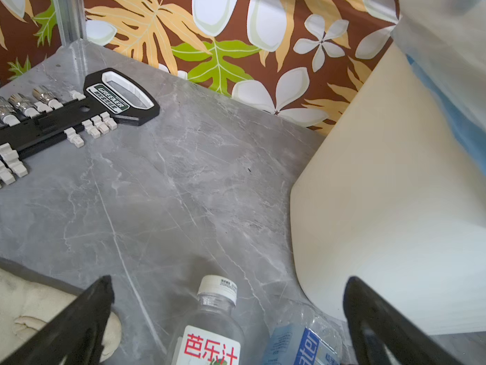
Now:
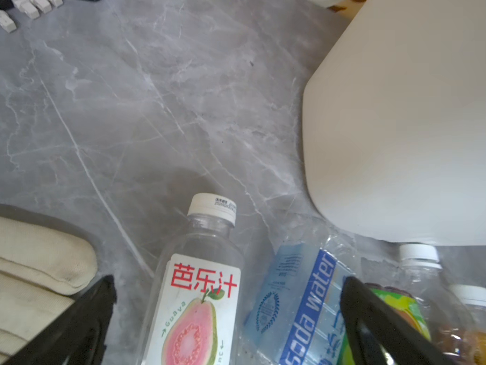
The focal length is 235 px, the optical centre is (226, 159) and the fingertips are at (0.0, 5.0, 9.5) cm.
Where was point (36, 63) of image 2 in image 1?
[93, 169]
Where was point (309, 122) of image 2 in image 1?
[295, 218]
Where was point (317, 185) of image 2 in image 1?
[303, 271]
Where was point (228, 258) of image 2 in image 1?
[230, 333]
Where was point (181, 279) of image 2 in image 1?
[192, 348]
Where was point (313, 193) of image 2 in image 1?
[300, 280]
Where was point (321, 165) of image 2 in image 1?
[305, 255]
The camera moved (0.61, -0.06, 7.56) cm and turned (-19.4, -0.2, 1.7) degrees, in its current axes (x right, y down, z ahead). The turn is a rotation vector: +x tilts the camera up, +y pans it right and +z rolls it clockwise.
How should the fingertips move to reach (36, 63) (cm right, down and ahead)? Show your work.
Match in image 1: (93, 169)
Lens distortion: small
With the camera's turn undone = (93, 169) rotated by (19.4, 0.2, -1.7) degrees = (88, 92)
Parallax in x = 88 - 36 = 52 px
Pixels from centre = 88 - 226 = -138 px
Depth = (focal length * move right - pixels from centre * move ahead) / parallax = (235 * 0.61 - (-138) * 7.56) / 52 = (143.35 - (-1043.28)) / 52 = 1186.63 / 52 = 22.8 cm
Right of the camera: about -18.5 cm
Down from the camera: about -8.6 cm
Offset = (right, down, depth) - fingertips = (-18.5, -8.6, 22.8) - (0.0, 5.0, 9.5) = (-18.5, -13.6, 13.3) cm
Between the fingers? no
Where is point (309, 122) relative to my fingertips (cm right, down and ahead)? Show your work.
Match in image 1: (295, 218)
Lens distortion: small
With the camera's turn undone = (295, 218) rotated by (19.4, 0.2, -1.7) degrees = (295, 135)
Parallax in x = 295 - 309 = -14 px
Pixels from centre = 295 - 226 = 69 px
Depth = (focal length * move right - pixels from centre * move ahead) / parallax = (235 * 0.61 - 69 * 7.56) / (-14) = (143.35 - 521.64) / (-14) = -378.29 / (-14) = 27.0 cm
Right of the camera: about 9.5 cm
Down from the camera: about -4.0 cm
Offset = (right, down, depth) - fingertips = (9.5, -4.0, 27.0) - (0.0, 5.0, 9.5) = (9.5, -9.0, 17.5) cm
Between the fingers? no
